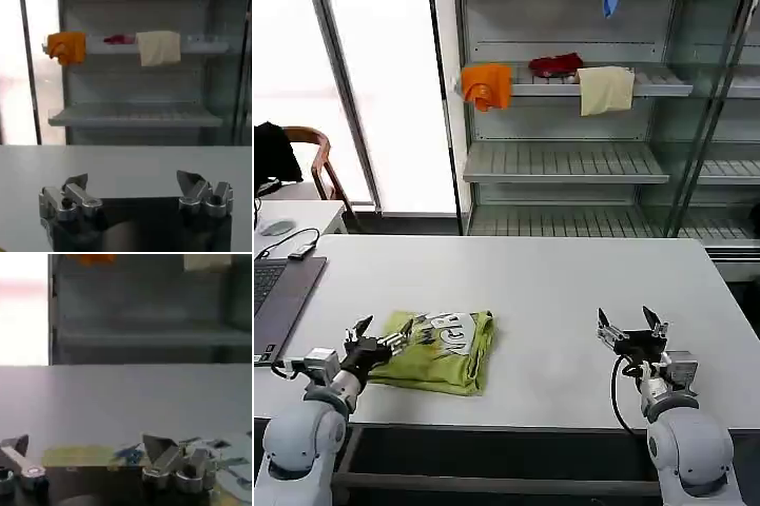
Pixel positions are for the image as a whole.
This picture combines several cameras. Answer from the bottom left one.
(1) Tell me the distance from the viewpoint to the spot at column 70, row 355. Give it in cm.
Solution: 150 centimetres
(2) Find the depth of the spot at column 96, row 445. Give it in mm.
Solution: 335 millimetres
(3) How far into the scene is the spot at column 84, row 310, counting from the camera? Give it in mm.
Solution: 1456 millimetres
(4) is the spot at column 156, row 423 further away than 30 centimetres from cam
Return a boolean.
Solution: True
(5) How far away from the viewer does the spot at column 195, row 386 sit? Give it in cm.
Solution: 54 centimetres
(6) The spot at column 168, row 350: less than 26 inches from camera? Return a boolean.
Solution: False
